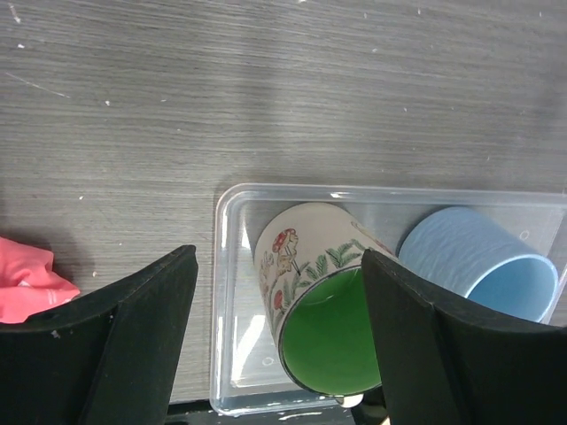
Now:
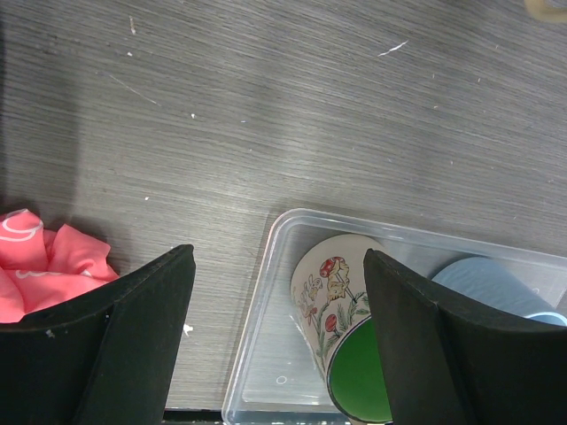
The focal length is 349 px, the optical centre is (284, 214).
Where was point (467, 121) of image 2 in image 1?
[414, 61]
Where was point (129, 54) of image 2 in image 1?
[21, 46]
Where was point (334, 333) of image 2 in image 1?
[280, 310]
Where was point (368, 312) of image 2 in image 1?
[309, 283]
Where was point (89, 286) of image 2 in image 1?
[29, 296]
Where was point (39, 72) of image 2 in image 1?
out of view
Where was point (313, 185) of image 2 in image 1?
[255, 157]
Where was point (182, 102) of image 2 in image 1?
[92, 90]
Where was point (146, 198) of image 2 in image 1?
[80, 198]
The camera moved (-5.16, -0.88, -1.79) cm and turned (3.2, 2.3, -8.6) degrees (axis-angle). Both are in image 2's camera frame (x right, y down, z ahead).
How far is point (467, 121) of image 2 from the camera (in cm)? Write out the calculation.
Same point in image 1: (414, 61)
Lens distortion: small
Without the rotation = (414, 61) rotated by (-3.2, -2.3, 8.6) degrees = (415, 105)
Disparity in x = 415 − 467 = -52 px
Pixels from centre = 415 − 284 = 131 px
Depth = (focal length × move right − pixels from centre × move ahead) ÷ disparity = (349 × (-5.16) − 131 × (-1.79)) ÷ (-52) = (-1800.84 − (-234.49)) ÷ (-52) = -1566.35 ÷ (-52) = 30.1 cm
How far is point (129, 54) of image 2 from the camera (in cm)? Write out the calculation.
Same point in image 1: (21, 46)
Lens distortion: small
Without the rotation = (21, 46) rotated by (-3.2, -2.3, 8.6) degrees = (33, 27)
Disparity in x = 33 − 129 = -96 px
Pixels from centre = 33 − 284 = -251 px
Depth = (focal length × move right − pixels from centre × move ahead) ÷ disparity = (349 × (-5.16) − (-251) × (-1.79)) ÷ (-96) = (-1800.84 − 449.29) ÷ (-96) = -2250.13 ÷ (-96) = 23.4 cm
